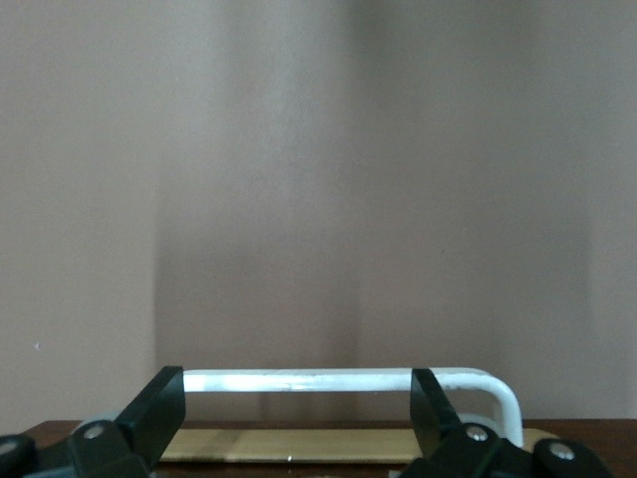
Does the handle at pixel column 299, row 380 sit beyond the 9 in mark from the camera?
nope

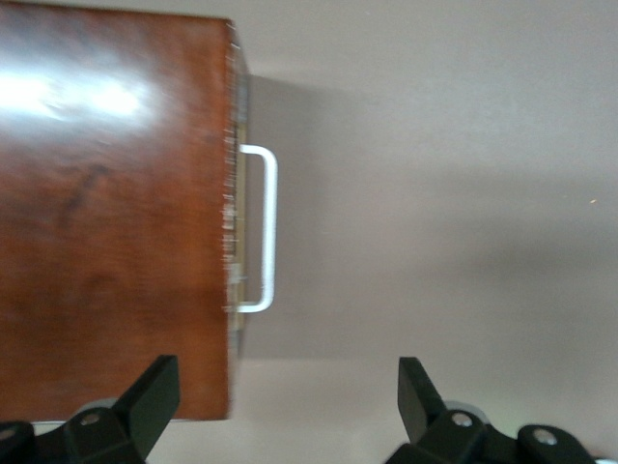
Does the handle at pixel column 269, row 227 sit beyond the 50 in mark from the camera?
nope

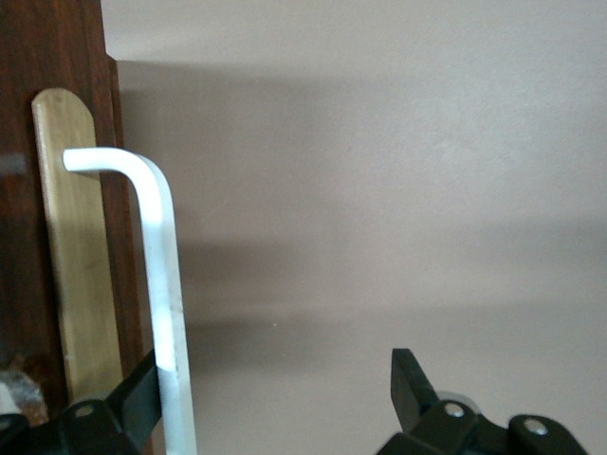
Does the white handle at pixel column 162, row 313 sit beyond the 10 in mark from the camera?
nope

